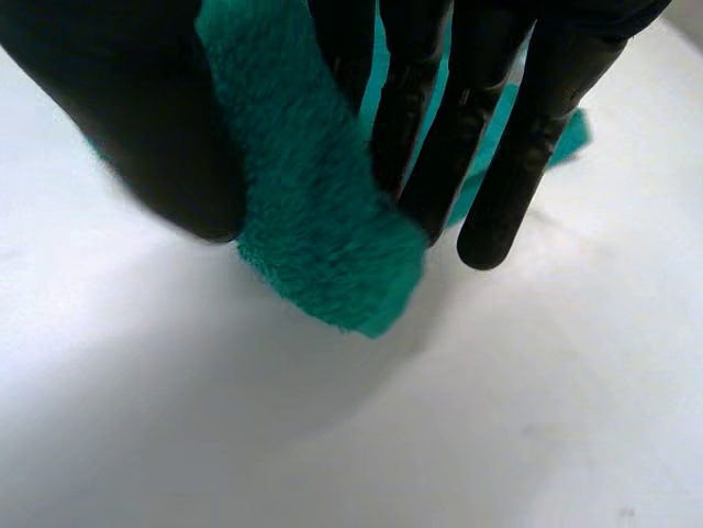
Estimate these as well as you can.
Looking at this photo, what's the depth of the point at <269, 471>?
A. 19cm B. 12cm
B.
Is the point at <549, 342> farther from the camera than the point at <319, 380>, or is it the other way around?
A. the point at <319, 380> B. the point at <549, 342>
B.
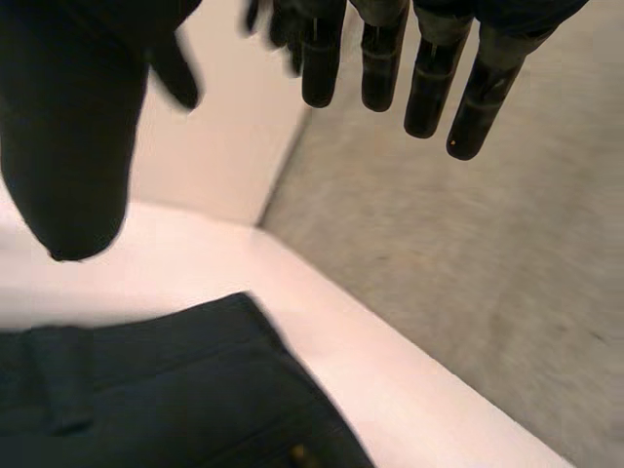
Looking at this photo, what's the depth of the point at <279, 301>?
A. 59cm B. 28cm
A.
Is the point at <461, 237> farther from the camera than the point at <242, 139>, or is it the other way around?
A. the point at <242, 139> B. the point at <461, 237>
A.
